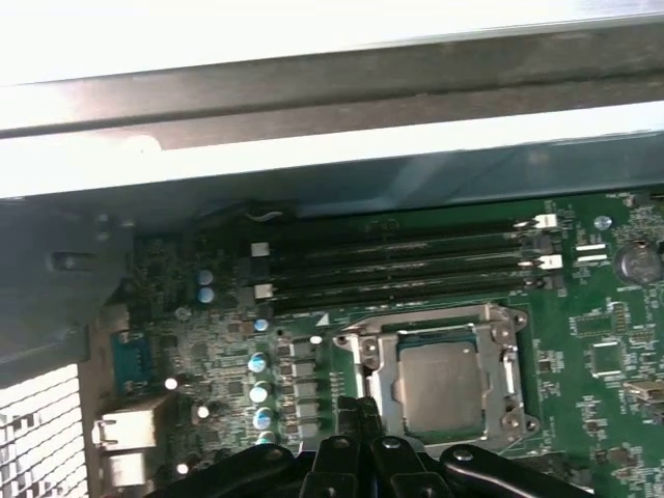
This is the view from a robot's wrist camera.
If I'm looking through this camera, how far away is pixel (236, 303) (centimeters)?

Its depth is about 21.6 centimeters.

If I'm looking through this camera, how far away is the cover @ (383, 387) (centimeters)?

Its depth is about 20.6 centimeters.

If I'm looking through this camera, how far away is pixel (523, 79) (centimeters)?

Its depth is about 6.9 centimeters.

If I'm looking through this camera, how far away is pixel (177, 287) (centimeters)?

Its depth is about 21.6 centimeters.

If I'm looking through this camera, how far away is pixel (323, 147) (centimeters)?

Its depth is about 6.9 centimeters.

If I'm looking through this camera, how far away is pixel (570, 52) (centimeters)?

Its depth is about 6.9 centimeters.

